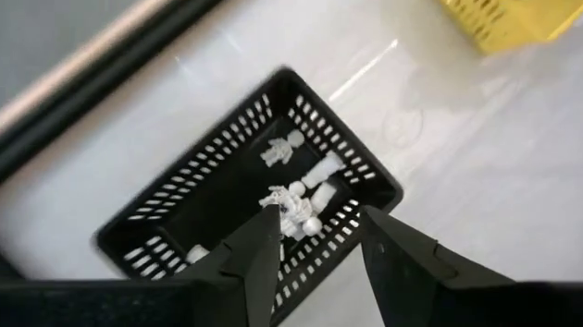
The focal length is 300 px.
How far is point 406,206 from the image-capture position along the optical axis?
245 millimetres

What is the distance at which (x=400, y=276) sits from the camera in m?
0.074

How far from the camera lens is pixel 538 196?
25.5cm

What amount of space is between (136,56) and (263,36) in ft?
0.319

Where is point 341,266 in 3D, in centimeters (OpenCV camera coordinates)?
(3.9, 8.2, 23.7)

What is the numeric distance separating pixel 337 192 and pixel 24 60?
26.7 centimetres

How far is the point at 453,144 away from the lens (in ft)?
0.826

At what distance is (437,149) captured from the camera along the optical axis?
250 mm

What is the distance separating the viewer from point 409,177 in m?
0.247

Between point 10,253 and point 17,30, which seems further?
point 17,30

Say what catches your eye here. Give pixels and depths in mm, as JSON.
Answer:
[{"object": "yellow basket", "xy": [504, 20], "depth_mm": 220}, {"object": "black basket", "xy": [143, 214], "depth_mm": 191}]

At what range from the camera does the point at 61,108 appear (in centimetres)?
21.2

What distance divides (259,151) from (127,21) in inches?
5.47

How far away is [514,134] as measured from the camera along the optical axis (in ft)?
0.844

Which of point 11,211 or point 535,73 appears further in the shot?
point 535,73

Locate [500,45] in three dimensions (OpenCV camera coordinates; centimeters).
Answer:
(16.8, -9.5, 23.8)

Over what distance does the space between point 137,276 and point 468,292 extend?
178 millimetres

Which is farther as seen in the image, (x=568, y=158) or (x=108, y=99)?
(x=568, y=158)
